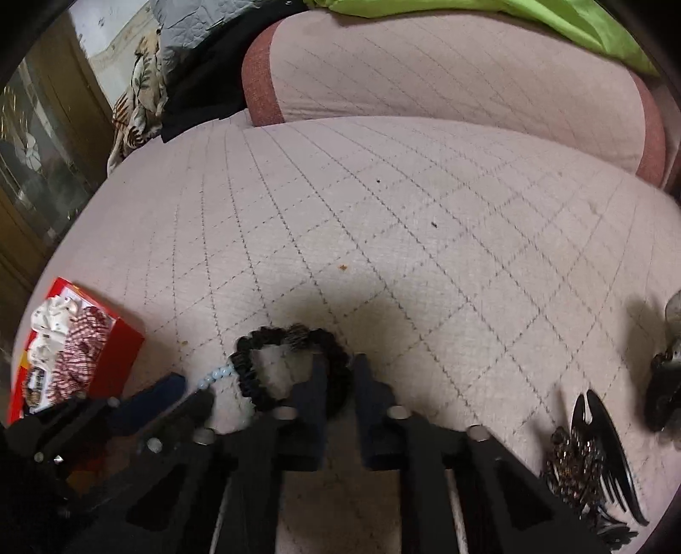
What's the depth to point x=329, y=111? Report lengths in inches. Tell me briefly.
The picture puts point x=329, y=111 at a depth of 12.9 inches.
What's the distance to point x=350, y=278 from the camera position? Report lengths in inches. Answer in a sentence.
The estimated depth of point x=350, y=278 from the camera is 5.8 inches.
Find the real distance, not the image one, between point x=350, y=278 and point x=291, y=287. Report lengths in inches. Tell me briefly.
The estimated distance from point x=291, y=287 to point x=350, y=278 is 1.4 inches.
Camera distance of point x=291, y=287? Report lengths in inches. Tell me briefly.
The picture puts point x=291, y=287 at a depth of 6.0 inches.
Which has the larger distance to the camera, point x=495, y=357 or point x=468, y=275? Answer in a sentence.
Comparing point x=468, y=275 and point x=495, y=357, the more distant object is point x=468, y=275.
